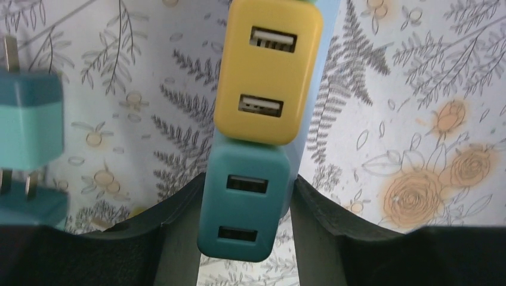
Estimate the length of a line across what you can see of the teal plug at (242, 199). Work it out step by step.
Real size ≈ 2.6 cm
Endpoints: (203, 192), (282, 207)
Apparent size = √((282 - 203)² + (207 - 192)²) = 80 px
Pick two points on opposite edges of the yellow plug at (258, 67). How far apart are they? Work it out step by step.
Real size ≈ 2.5 cm
Endpoints: (221, 62), (311, 76)
Apparent size = √((311 - 221)² + (76 - 62)²) = 91 px
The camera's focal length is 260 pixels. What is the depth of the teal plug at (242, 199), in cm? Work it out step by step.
Depth = focal length × real size / apparent size = 260 × 2.6 / 80 = 8.4 cm
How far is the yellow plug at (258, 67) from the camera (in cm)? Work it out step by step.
Depth = focal length × real size / apparent size = 260 × 2.5 / 91 = 7.1 cm
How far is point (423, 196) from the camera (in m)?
0.169
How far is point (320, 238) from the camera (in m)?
0.085
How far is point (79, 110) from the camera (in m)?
0.141
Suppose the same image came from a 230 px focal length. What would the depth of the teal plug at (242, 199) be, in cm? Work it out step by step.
Depth = focal length × real size / apparent size = 230 × 2.6 / 80 = 7.5 cm
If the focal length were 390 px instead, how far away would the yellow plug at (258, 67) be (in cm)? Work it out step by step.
Depth = focal length × real size / apparent size = 390 × 2.5 / 91 = 10.7 cm
